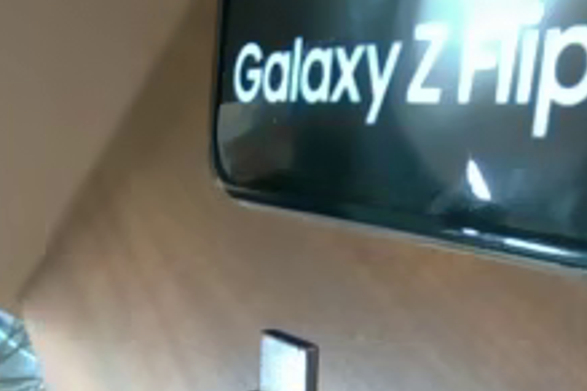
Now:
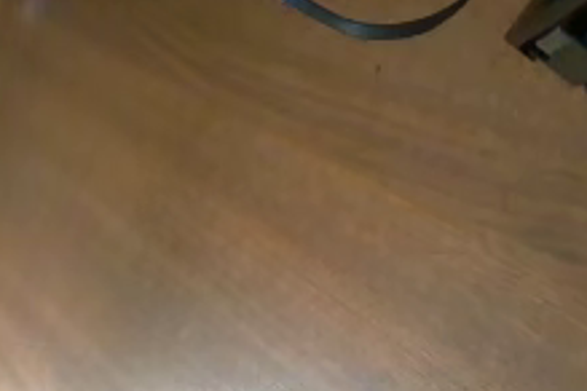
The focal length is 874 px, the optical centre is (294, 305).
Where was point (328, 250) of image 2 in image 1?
[523, 282]
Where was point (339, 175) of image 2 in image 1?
hidden
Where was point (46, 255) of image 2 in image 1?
[225, 238]
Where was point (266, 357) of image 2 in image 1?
[442, 377]
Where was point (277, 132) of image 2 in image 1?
hidden
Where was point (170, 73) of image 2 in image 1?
hidden
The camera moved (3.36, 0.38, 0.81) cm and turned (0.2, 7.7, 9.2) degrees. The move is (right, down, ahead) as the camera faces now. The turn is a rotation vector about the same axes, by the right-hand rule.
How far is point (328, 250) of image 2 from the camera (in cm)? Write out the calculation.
In image 1: (523, 282)
Lens distortion: small
Corrected for the turn = (523, 282) rotated by (-0.2, -7.7, -9.2) degrees = (395, 259)
Shift in x = 395 - 328 = 67 px
Pixels from centre = 395 - 294 = 101 px
Depth = (focal length · move right - pixels from centre · move ahead) / shift = (874 · 3.36 - 101 · 0.81) / 67 = (2936.64 - 81.81) / 67 = 2854.83 / 67 = 42.6 cm
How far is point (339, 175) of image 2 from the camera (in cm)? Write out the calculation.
In image 1: hidden, so can't triangulate
Estimated depth ≈ 42.5 cm
